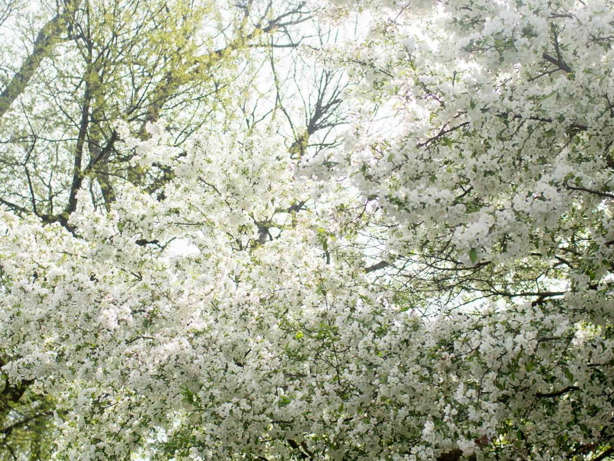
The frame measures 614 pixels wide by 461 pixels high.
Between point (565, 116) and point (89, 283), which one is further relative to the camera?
point (89, 283)

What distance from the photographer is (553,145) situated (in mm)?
5648

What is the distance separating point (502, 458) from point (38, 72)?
909 centimetres

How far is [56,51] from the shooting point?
11.4 metres

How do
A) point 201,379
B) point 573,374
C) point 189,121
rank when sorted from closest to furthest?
1. point 573,374
2. point 201,379
3. point 189,121

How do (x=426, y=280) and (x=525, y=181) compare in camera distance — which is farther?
(x=426, y=280)

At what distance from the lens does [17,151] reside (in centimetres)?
1195

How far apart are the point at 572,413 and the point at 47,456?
7846mm

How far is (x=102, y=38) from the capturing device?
34.5 feet

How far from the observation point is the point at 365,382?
225 inches

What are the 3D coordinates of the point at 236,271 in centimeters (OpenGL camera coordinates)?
(-67, -38, -729)

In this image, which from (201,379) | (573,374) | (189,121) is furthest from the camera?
(189,121)

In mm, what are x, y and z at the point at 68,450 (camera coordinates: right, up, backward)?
(-2557, -2345, -8374)

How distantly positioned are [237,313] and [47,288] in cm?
209

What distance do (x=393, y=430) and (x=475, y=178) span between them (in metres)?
1.94

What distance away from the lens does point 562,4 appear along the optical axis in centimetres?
558

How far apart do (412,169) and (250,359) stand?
2066mm

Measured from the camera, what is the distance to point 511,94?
5.31m

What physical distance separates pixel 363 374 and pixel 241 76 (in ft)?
23.0

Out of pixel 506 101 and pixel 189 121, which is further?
pixel 189 121

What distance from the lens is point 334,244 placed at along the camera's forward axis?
6.94 meters

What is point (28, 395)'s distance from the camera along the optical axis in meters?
10.7

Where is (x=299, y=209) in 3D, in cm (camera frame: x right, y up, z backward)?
(-10, 28, -986)
